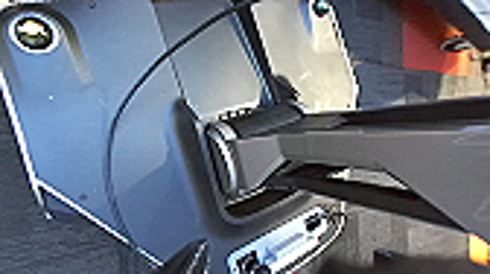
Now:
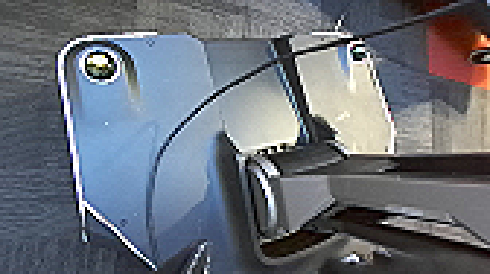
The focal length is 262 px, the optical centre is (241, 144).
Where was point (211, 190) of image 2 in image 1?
[172, 157]
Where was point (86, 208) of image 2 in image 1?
[40, 187]
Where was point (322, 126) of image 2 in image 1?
[284, 86]
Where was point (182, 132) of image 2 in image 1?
[133, 101]
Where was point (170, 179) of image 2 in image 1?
[128, 150]
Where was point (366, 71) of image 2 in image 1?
[328, 27]
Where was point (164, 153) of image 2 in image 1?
[118, 124]
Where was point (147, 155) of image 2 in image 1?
[99, 129]
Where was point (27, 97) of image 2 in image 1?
out of view
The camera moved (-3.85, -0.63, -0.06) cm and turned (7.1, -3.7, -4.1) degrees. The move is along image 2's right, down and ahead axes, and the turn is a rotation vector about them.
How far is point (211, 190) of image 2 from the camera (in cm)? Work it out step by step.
Match in image 1: (172, 157)
Lens distortion: small
Without the rotation = (172, 157) rotated by (-7.1, 3.7, 4.1) degrees = (187, 185)
Shift in x = 187 - 211 = -24 px
Pixels from centre = 187 - 241 = -54 px
Depth = (focal length * move right - pixels from centre * move ahead) / shift = (262 * (-3.85) - (-54) * (-0.06)) / (-24) = (-1008.7 - 3.24) / (-24) = -1011.94 / (-24) = 42.2 cm
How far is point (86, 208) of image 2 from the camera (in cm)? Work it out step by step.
Match in image 1: (40, 187)
Lens distortion: small
Without the rotation = (40, 187) rotated by (-7.1, 3.7, 4.1) degrees = (58, 205)
Shift in x = 58 - 86 = -28 px
Pixels from centre = 58 - 241 = -183 px
Depth = (focal length * move right - pixels from centre * move ahead) / shift = (262 * (-3.85) - (-183) * (-0.06)) / (-28) = (-1008.7 - 10.98) / (-28) = -1019.68 / (-28) = 36.4 cm
